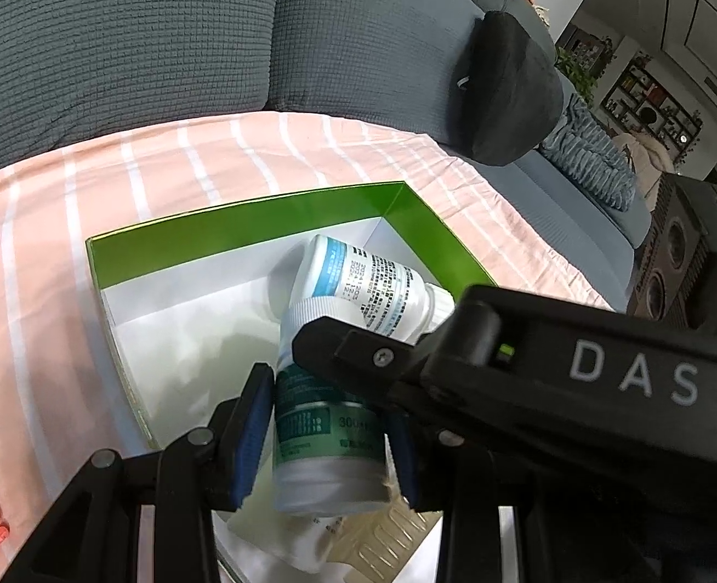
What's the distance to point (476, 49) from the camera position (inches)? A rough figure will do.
around 17 in
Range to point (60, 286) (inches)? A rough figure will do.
around 6 in
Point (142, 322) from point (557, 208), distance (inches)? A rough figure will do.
around 32 in
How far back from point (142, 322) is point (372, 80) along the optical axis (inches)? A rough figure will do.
around 9 in
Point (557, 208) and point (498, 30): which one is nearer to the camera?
point (498, 30)
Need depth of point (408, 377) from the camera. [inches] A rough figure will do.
around 3 in
